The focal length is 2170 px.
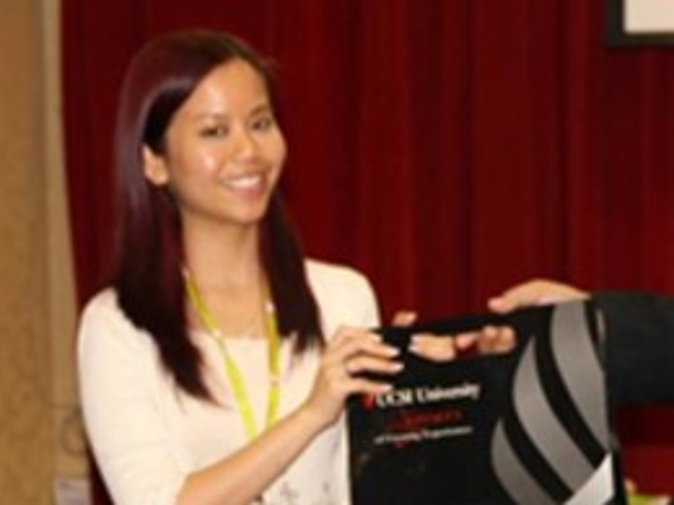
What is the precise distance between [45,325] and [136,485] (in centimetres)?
525

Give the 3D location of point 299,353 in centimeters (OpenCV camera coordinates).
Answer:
(-4, 12, 258)

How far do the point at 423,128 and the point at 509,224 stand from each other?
428 mm

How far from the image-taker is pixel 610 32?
6202 millimetres

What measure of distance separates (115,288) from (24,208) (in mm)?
5001

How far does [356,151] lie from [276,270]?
435cm

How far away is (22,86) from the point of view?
7.53 m

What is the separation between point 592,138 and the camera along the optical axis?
6.60 m

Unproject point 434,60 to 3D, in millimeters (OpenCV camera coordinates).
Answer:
(306, -606, 6857)

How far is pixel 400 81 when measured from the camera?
6.84m

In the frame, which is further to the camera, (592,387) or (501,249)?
(501,249)

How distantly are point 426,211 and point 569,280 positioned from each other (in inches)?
20.8

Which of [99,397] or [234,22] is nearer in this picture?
[99,397]

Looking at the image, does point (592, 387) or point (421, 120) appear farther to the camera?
point (421, 120)

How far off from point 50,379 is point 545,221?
196 cm

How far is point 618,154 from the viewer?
21.7 feet

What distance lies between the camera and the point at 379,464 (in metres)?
2.53

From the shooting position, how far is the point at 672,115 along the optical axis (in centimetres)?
650

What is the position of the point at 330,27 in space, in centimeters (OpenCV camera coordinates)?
(-2, -72, 696)

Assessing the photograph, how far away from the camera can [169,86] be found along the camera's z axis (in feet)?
8.58

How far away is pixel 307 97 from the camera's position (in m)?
6.98
